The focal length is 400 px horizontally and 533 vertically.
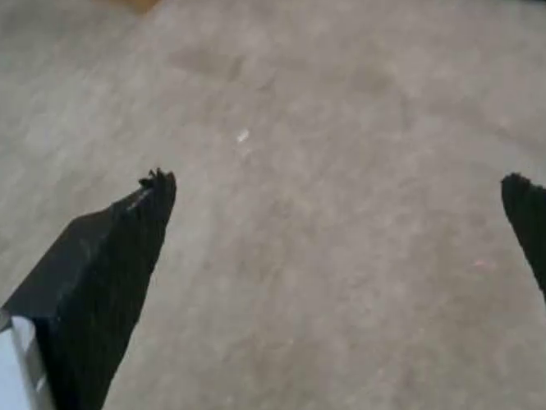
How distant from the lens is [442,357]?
0.33 metres

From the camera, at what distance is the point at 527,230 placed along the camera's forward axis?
0.11 metres

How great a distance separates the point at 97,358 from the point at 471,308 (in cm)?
34.5

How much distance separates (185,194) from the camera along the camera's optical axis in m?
0.44

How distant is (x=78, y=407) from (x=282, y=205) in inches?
13.89

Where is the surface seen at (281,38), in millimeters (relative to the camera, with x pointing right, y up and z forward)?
(14, 197, 627)

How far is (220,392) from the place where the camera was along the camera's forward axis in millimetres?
319

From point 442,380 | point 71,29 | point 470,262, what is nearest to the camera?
point 442,380

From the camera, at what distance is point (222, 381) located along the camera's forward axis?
324 mm

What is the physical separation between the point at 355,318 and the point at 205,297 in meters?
0.13

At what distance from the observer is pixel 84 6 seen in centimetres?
68.4

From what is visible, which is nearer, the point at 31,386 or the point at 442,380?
the point at 31,386

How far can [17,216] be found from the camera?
42.5 cm

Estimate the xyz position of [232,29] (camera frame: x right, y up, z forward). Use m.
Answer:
(-0.063, 0.209, 0.641)

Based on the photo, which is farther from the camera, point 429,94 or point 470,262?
point 429,94

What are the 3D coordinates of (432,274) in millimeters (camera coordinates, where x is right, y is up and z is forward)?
(153, -50, 374)

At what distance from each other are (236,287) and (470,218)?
0.25 meters

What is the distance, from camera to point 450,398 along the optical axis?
0.31 m

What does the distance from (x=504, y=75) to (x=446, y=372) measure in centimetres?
40.5

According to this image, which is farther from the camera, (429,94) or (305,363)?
(429,94)

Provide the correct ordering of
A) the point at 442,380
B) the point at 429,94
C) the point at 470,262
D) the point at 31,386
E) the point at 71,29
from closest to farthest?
the point at 31,386 → the point at 442,380 → the point at 470,262 → the point at 429,94 → the point at 71,29

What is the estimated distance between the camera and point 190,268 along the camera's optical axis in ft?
1.26

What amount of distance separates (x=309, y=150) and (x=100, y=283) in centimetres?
40.0
